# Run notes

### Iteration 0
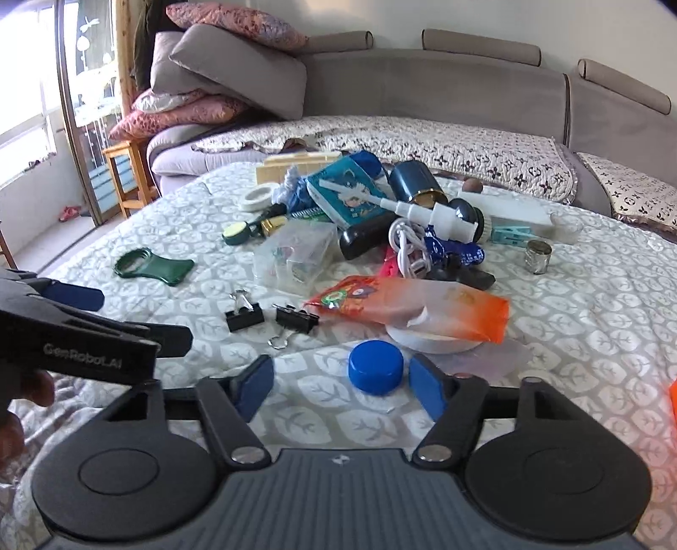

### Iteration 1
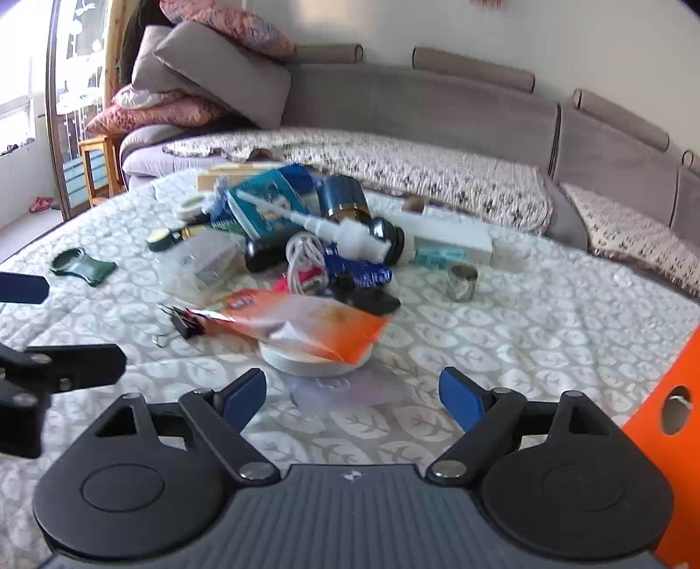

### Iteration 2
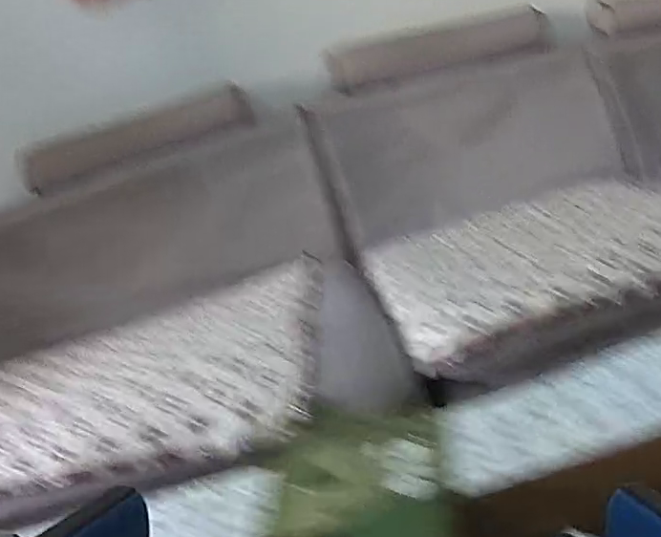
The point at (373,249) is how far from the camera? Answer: 158.4 cm
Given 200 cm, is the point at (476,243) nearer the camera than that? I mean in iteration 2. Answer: yes
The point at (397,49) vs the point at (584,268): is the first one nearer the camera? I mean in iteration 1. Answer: no
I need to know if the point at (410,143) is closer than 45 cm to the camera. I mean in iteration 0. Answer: no
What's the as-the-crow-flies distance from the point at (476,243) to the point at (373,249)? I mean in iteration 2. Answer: 29.6 cm
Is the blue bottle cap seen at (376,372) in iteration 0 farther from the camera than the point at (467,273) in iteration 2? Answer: no
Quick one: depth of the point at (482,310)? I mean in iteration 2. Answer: 100.9 cm
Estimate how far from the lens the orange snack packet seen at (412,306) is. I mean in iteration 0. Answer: 16.8 cm
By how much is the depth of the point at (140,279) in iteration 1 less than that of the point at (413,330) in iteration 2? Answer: 83.7 cm
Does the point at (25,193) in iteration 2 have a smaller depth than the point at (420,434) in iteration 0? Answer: no
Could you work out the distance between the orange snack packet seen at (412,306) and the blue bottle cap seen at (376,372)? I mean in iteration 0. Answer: 4.1 cm
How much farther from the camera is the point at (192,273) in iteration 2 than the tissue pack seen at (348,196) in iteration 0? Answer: 139.3 cm
